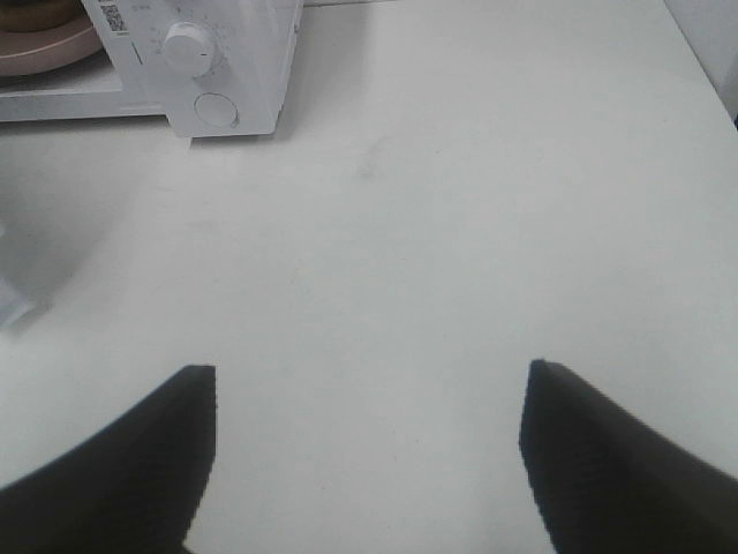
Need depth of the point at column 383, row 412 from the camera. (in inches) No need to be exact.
14 in.
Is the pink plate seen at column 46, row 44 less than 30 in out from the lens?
Yes.
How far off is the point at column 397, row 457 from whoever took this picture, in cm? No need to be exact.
34 cm.
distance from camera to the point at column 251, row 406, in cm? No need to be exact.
36 cm.
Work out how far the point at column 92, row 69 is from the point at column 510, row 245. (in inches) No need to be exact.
16 in.
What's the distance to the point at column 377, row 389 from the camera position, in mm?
365 mm.
